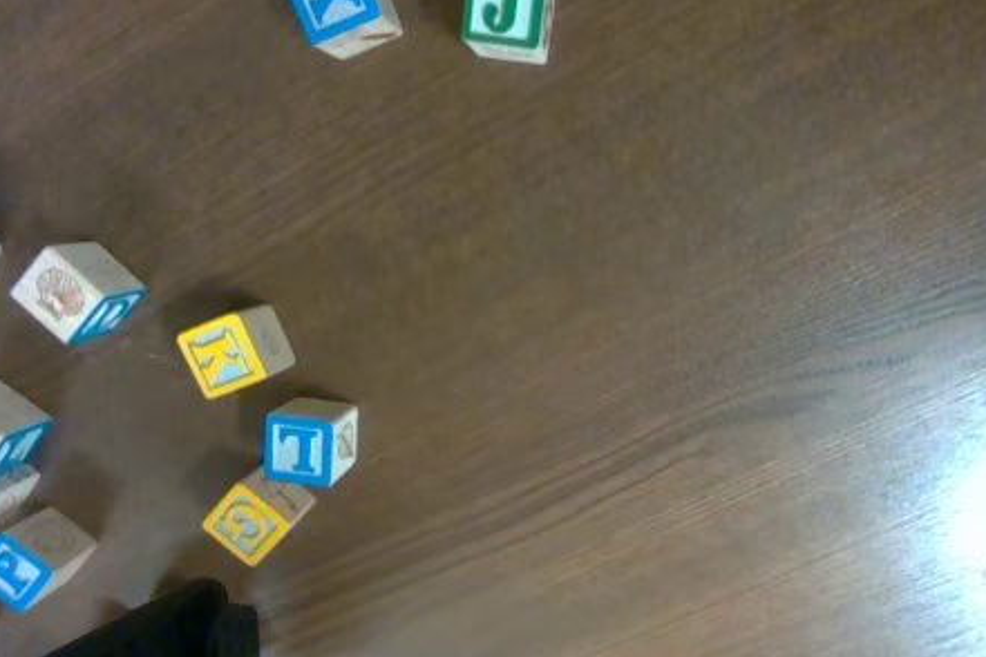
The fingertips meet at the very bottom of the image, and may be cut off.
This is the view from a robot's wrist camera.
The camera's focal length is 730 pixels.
In the left-right direction, the wooden block at pixel column 235, row 349 is displaced from the claw by 15.2 cm left.
The along-axis distance from the fingertips to the wooden block at pixel column 235, row 349 works out to 20.8 cm.
